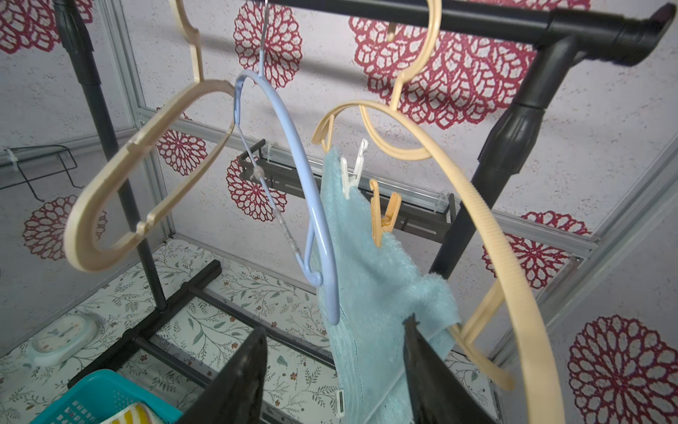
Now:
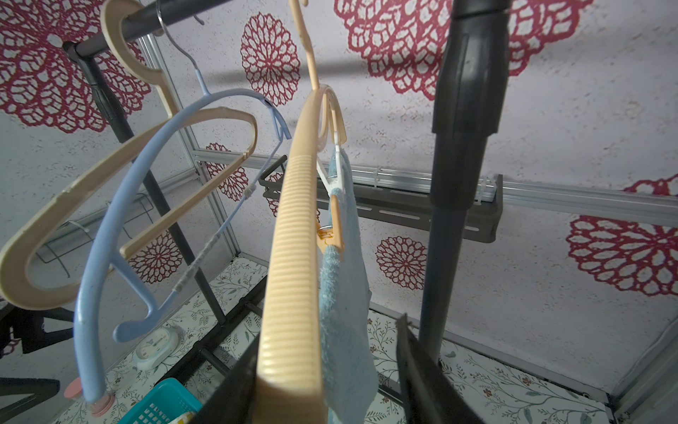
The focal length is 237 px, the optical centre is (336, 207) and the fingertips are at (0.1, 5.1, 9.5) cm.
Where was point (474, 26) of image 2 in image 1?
[528, 113]
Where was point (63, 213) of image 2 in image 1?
[129, 164]
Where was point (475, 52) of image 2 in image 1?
[525, 127]
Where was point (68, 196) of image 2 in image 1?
[136, 148]
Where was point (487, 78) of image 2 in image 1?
[528, 144]
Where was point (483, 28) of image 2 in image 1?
[533, 116]
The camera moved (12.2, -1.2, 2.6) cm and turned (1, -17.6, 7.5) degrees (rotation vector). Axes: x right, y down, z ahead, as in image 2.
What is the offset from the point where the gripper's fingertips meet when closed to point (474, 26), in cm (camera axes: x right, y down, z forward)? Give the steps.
Match in image 1: (528, 113)
Lens distortion: small
Without the rotation = (528, 113) rotated by (-1, 17.6, -7.5) degrees = (669, 43)
Parallax in x = 669 - 474 = 195 px
Pixels from centre = 669 - 336 = 333 px
Depth = (focal length * move right - pixels from centre * move ahead) / parallax = (237 * 12.2 - 333 * 2.6) / 195 = (2891.4 - 865.8) / 195 = 2025.6 / 195 = 10.4 cm
Right of the camera: about 6.1 cm
Down from the camera: about -7.4 cm
From the fingertips = (right, down, depth) - fingertips = (6.1, -7.4, 10.4) - (0.1, 5.1, 9.5) = (6.0, -12.5, 0.9) cm
Between the fingers? no
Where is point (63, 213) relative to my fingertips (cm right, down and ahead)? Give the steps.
Match in image 1: (129, 164)
Lens distortion: small
Without the rotation = (129, 164) rotated by (-1, 17.6, -7.5) degrees = (230, 194)
Parallax in x = 230 - 63 = 167 px
Pixels from centre = 230 - 336 = -106 px
Depth = (focal length * move right - pixels from centre * move ahead) / parallax = (237 * 12.2 - (-106) * 2.6) / 167 = (2891.4 - (-275.6)) / 167 = 3167 / 167 = 19.0 cm
Right of the camera = (x - centre x) * depth / focal length = (63 - 336) * 19.0 / 237 = -21.9 cm
Down from the camera = (y - centre y) * depth / focal length = (213 - 207) * 19.0 / 237 = 0.5 cm
From the fingertips = (right, down, depth) - fingertips = (-21.9, 0.5, 19.0) - (0.1, 5.1, 9.5) = (-22.0, -4.6, 9.5) cm
Between the fingers? no
